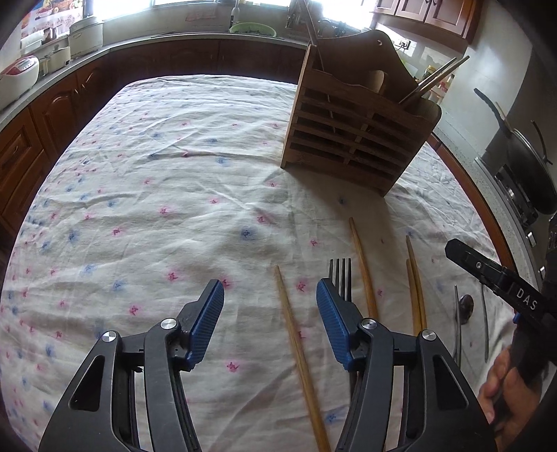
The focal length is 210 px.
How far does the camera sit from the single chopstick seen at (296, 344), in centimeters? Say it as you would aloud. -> thirteen centimetres
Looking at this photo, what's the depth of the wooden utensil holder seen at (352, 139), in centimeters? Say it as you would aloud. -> nineteen centimetres
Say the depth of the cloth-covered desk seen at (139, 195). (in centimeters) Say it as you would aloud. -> eighteen centimetres
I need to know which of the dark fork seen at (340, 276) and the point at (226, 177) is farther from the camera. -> the point at (226, 177)
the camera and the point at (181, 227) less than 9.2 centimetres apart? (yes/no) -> no
